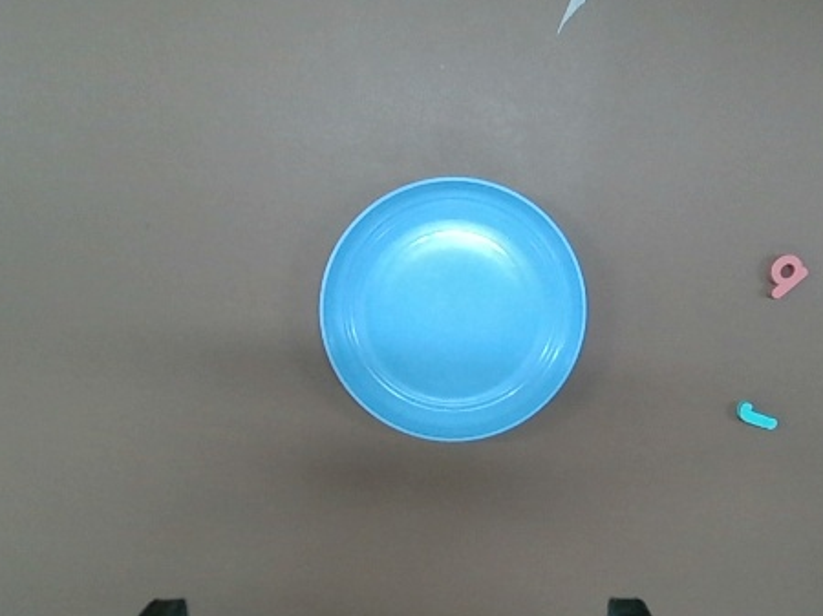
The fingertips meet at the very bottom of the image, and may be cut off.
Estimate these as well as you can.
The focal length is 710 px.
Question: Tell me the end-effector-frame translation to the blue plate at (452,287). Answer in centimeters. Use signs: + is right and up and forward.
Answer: [1.6, 7.3, 38.3]

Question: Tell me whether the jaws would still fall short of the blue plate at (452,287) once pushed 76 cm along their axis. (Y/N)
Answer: N.

